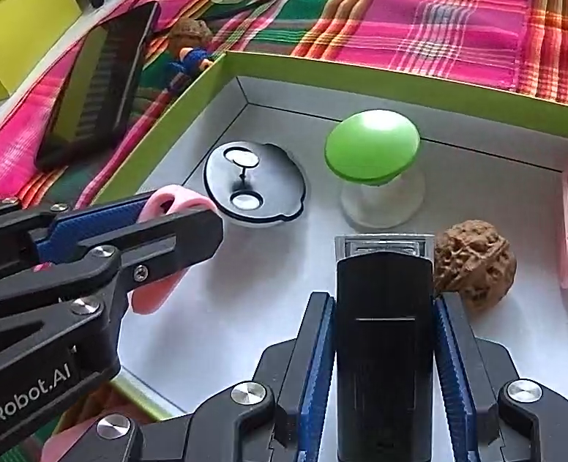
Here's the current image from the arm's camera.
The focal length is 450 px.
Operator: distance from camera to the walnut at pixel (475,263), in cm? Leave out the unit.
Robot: 12.3
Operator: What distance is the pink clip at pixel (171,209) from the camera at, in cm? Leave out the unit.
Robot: 15.3
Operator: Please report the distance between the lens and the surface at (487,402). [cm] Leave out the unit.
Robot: 7.2
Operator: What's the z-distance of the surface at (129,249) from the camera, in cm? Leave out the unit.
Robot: 13.0
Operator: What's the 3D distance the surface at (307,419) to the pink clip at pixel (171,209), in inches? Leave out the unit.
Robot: 3.7
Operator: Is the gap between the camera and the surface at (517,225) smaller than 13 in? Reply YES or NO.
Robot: YES.
